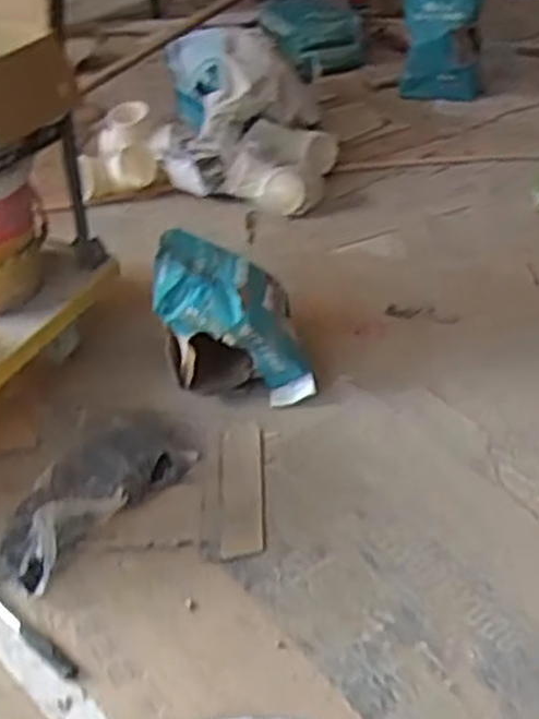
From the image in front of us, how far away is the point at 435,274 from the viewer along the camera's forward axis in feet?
6.589

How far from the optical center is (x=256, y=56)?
7.271 ft

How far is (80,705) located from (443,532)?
2.084ft

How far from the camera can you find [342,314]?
1.869m

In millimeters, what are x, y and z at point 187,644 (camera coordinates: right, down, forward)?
(-123, 427, 1248)

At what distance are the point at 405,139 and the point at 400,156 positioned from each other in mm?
114

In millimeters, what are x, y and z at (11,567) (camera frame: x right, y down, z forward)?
(-409, 331, 1332)

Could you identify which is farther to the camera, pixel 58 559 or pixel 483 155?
pixel 483 155

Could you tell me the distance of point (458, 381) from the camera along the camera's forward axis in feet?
5.613

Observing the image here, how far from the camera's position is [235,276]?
1.537m

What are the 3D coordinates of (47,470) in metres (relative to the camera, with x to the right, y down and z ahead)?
(-0.387, 0.195, 1.473)

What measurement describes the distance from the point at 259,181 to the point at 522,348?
0.826 m

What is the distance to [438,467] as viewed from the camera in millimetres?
1525

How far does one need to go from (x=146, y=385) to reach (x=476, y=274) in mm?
836

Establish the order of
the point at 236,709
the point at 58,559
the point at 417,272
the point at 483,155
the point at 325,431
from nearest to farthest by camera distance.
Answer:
the point at 236,709, the point at 58,559, the point at 325,431, the point at 417,272, the point at 483,155

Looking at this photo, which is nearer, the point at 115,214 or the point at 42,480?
the point at 42,480

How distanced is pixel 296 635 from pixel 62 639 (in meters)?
0.347

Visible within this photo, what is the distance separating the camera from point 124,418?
158.4cm

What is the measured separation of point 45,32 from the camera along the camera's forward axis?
4.564 feet

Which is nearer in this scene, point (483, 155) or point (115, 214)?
point (115, 214)

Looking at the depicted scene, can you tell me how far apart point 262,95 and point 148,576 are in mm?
1355

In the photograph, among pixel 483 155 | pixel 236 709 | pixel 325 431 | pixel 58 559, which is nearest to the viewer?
pixel 236 709

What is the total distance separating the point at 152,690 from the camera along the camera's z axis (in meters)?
1.188
